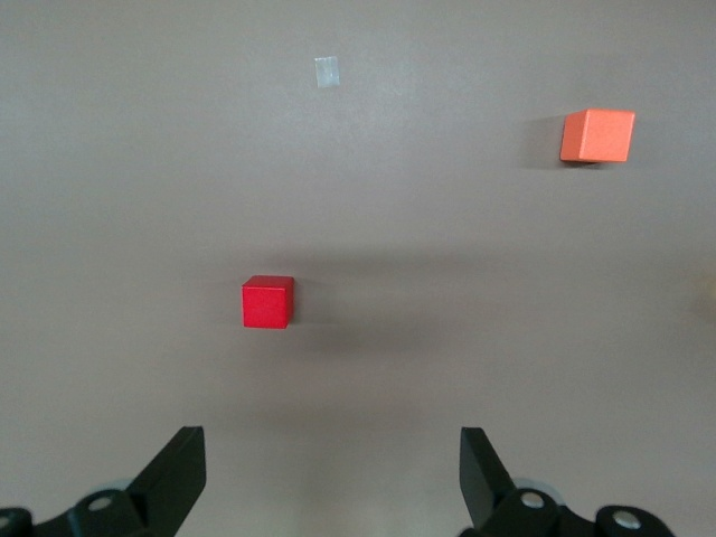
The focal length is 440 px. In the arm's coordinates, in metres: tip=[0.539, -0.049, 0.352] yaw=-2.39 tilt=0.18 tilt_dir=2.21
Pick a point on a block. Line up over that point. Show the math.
Block: pixel (597, 133)
Where the gripper would land: (358, 247)
Offset right in the image: about 0.244 m
Offset up in the image: about 0.121 m
Image right, in the arm's axes = (cos(yaw), sin(yaw)) = (cos(-2.39), sin(-2.39)) = (-0.731, -0.683)
Image up, in the arm's axes = (-sin(yaw), cos(yaw)) = (0.683, -0.731)
Move = offset right * image right + offset up * image up = 0.244 * (-0.731, -0.683) + 0.121 * (0.683, -0.731) = (-0.096, -0.255) m
New position = tip + move = (0.539, -0.049) + (-0.096, -0.255) = (0.443, -0.304) m
Distance to move = sqrt((-0.096)^2 + (-0.255)^2) = 0.272 m
Lined up to begin with (within 0.02 m)? 0.272 >= 0.02, so no
